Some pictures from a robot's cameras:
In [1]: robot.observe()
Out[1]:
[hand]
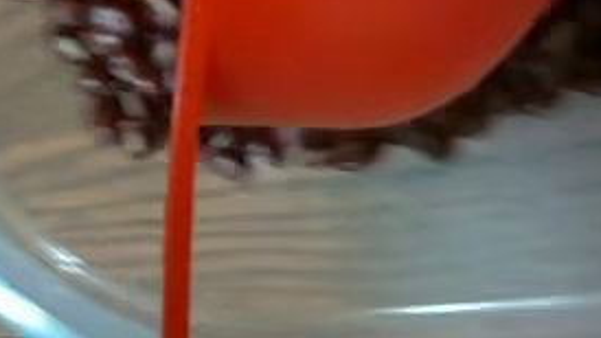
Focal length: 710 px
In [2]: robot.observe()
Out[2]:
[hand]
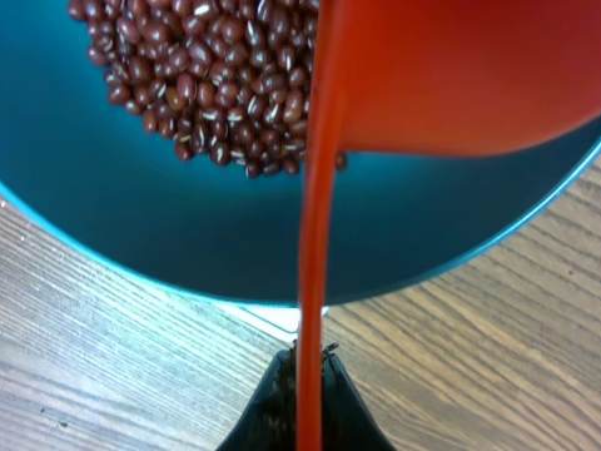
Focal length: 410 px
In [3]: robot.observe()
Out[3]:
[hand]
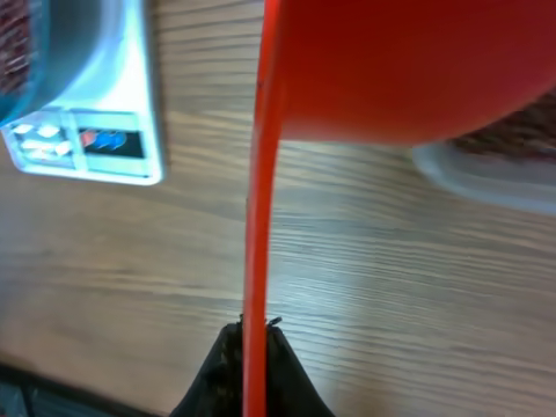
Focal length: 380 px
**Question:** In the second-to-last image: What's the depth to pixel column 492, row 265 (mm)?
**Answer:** 200 millimeters

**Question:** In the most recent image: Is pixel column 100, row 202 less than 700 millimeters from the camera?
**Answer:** Yes

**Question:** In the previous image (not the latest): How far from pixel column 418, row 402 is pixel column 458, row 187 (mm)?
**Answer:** 169 millimeters

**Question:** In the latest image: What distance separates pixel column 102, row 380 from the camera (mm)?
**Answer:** 455 millimeters

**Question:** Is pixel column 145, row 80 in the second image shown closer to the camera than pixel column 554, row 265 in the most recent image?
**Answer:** Yes

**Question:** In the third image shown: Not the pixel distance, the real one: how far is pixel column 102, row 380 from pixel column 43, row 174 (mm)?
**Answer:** 267 millimeters

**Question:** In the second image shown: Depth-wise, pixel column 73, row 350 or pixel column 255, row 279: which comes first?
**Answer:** Pixel column 255, row 279

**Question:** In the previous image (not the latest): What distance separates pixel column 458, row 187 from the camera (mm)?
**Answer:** 108 millimeters

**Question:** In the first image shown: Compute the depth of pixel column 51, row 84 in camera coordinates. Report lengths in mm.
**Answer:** 174 millimeters

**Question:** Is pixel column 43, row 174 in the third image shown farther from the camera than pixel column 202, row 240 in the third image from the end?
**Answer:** Yes

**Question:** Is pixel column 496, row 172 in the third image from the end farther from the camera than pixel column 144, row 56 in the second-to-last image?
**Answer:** Yes

